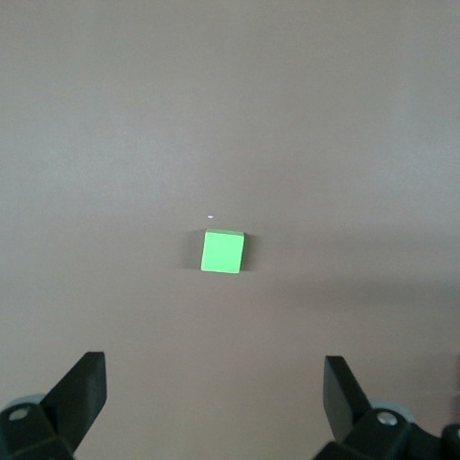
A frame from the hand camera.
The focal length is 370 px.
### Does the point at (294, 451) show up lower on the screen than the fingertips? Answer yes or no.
yes

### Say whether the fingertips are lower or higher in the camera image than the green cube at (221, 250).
lower

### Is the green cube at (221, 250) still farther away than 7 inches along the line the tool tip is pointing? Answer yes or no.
yes

